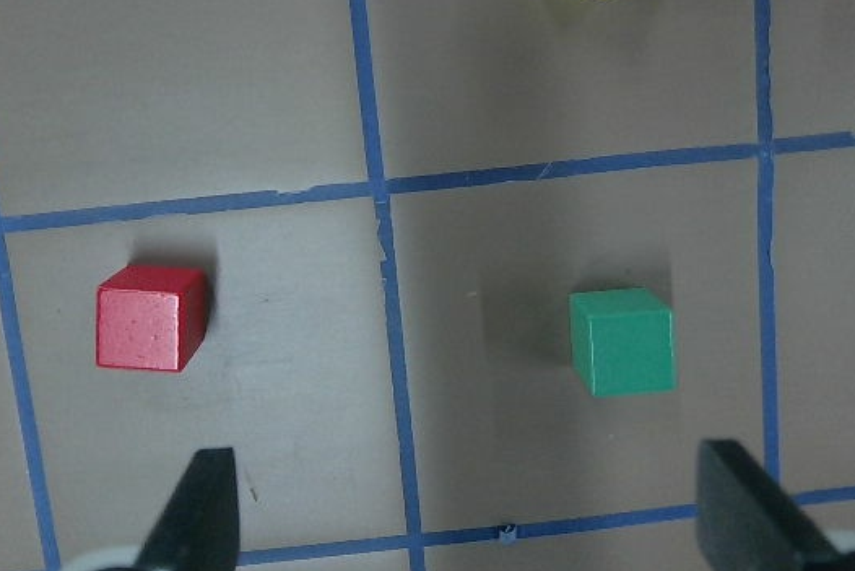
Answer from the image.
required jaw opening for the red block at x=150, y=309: 65 mm.
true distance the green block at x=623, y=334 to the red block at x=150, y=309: 268 mm.
